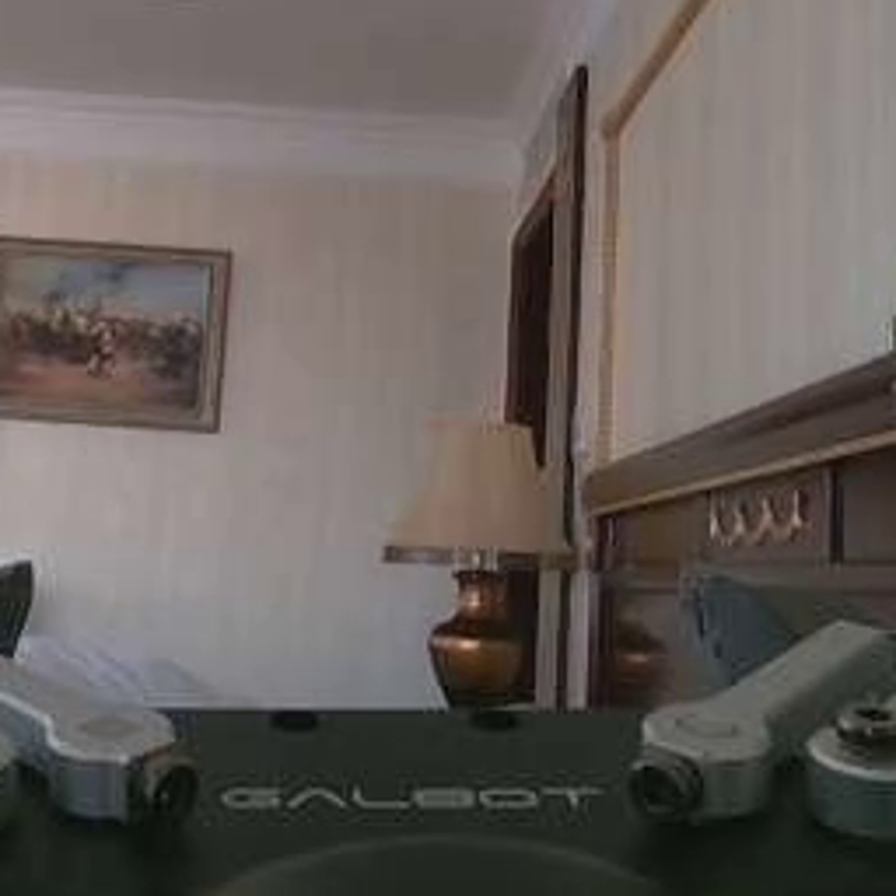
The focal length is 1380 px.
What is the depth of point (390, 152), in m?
4.614
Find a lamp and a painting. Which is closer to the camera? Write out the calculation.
Lamp: pixel (477, 519), depth ~ 295.5 cm
Painting: pixel (106, 334), depth ~ 448.6 cm
Compare the depths: 295.5 < 448.6
Closer: lamp
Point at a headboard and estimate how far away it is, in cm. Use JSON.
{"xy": [813, 502], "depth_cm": 149.6}
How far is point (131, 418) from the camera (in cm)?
442.7
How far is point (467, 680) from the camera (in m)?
2.966
